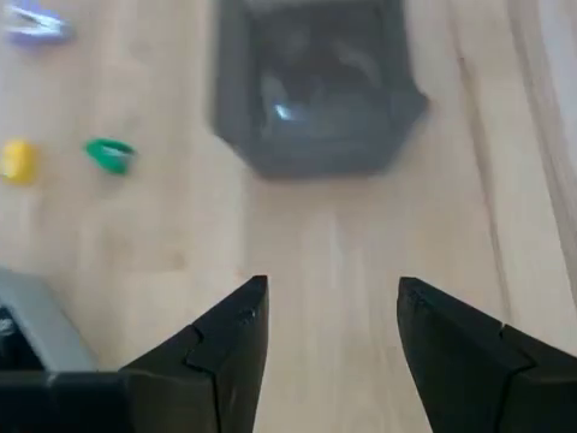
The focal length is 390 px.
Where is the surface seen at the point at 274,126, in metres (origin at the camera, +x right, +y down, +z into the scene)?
(-0.011, -0.075, 0.327)

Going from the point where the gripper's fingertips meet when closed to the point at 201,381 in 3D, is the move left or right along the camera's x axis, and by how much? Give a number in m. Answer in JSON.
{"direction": "left", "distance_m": 0.024}

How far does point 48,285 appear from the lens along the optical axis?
31.9 centimetres

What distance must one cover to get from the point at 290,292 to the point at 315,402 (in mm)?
77

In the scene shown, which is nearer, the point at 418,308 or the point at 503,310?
the point at 418,308

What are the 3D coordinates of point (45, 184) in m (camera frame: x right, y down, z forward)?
(-0.216, -0.028, 0.346)

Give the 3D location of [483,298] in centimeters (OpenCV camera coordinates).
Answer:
(13.6, 5.7, 26.7)

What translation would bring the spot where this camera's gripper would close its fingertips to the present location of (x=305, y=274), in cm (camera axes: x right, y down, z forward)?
(0.1, 2.3, 18.1)

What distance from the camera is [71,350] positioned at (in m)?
0.28

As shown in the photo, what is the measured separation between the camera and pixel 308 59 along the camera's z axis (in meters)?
0.34

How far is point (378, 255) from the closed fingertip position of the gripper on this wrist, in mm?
185

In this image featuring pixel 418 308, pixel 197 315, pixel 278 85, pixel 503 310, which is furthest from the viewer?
pixel 278 85

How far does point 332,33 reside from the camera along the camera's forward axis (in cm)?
34.6

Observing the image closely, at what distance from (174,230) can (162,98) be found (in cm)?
12.6

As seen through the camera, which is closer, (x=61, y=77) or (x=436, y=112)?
(x=436, y=112)

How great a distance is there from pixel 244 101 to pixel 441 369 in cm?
27.9

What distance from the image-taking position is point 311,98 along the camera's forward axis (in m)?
0.33

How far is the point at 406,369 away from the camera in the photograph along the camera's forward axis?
262mm

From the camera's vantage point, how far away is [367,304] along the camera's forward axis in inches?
10.92

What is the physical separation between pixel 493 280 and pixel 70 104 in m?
0.39

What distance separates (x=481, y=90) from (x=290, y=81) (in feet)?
0.51

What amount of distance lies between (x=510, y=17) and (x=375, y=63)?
120 mm

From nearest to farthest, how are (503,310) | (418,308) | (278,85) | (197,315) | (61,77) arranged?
(418,308) → (503,310) → (197,315) → (278,85) → (61,77)

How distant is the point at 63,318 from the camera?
30.5 centimetres

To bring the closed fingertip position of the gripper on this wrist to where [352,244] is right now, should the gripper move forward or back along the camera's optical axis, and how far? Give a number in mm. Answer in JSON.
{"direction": "forward", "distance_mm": 182}

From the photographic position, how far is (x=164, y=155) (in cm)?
33.7

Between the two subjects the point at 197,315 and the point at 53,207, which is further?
the point at 53,207
